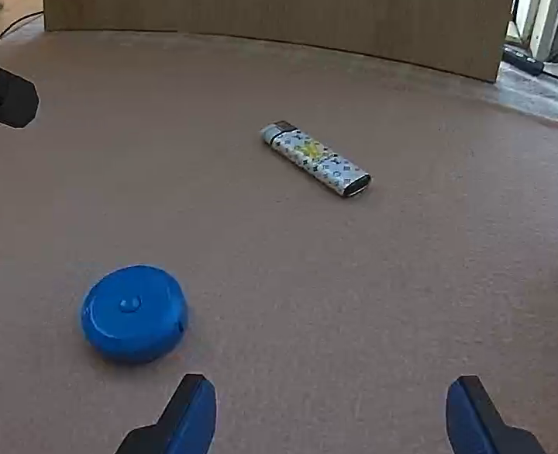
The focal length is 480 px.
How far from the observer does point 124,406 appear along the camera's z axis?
0.614 feet

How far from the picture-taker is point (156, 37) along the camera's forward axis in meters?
0.474

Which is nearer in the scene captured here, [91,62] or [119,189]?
[119,189]

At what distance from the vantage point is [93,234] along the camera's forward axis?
26.4 centimetres

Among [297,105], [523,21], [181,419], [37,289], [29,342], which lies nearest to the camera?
[181,419]

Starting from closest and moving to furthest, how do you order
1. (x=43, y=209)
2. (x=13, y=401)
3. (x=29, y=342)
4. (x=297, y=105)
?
(x=13, y=401) → (x=29, y=342) → (x=43, y=209) → (x=297, y=105)

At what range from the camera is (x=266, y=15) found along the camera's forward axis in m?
0.422

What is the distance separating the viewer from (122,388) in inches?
7.63

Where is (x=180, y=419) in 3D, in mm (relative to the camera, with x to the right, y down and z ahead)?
(-21, 39, 92)

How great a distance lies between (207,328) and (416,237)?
122mm

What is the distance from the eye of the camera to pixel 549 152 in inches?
12.50

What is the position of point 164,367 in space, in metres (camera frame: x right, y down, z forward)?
(-0.051, 0.061, 0.201)

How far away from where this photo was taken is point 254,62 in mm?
425

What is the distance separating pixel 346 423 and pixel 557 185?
225 mm

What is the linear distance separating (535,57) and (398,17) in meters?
0.181

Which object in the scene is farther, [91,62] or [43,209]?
[91,62]

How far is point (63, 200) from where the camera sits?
0.948 feet

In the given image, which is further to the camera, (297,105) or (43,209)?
(297,105)

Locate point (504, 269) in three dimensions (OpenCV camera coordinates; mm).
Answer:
(121, 22, 236)

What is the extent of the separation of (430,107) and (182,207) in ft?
0.691

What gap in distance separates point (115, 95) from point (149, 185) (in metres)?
0.144

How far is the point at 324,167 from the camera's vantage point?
292mm

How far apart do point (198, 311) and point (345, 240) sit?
0.087 metres
